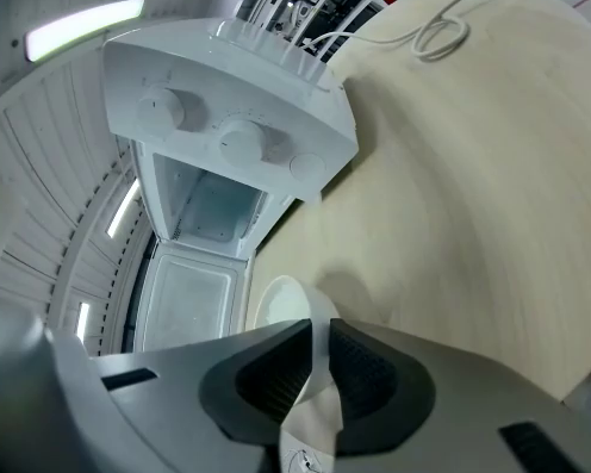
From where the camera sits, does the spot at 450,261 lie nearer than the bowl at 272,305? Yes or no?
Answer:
Yes.
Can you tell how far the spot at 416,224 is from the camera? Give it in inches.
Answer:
It's roughly 4.0 in from the lens.
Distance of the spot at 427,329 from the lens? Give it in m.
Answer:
About 0.079 m from the camera.
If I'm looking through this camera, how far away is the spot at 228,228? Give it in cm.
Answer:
51.3 cm.
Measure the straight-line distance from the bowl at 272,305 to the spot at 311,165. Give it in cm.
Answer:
Estimated: 13.7 cm.
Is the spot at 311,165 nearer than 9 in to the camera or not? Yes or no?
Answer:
Yes.
